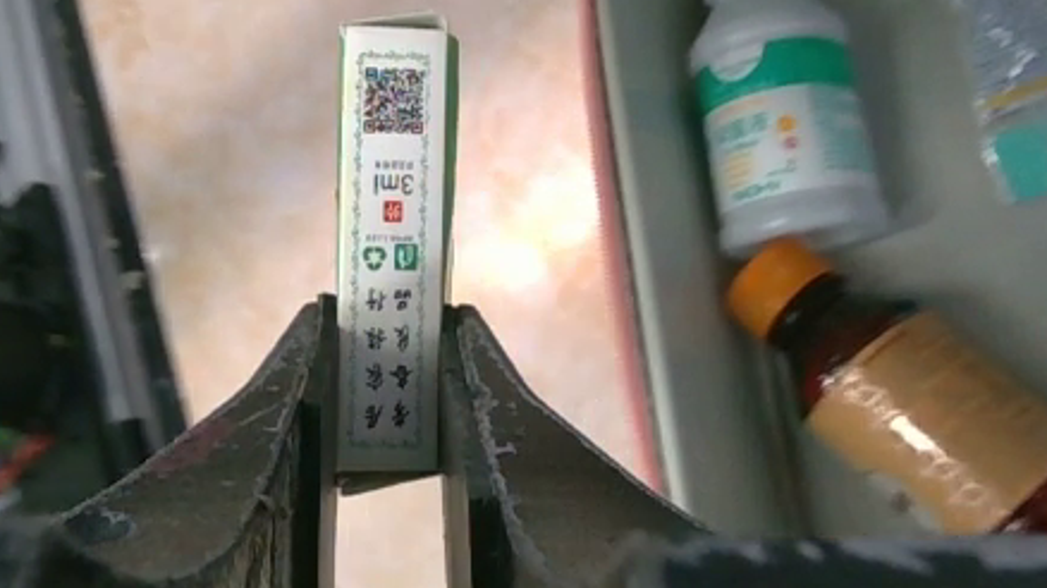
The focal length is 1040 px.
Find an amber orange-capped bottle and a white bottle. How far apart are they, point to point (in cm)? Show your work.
Amber orange-capped bottle: at (926, 417), depth ≈ 24.8 cm
White bottle: at (770, 65), depth ≈ 29.0 cm
Offset in the image plane ≈ 9.3 cm
Depth offset = 29.0 - 24.8 = 4.2 cm
Straight-line distance = √(offset in the image plane² + depth offset²) = √(9.3² + 4.2²) = 10.2 cm
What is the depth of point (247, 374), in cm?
46.0
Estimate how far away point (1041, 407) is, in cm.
24.7
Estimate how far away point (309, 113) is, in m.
0.467
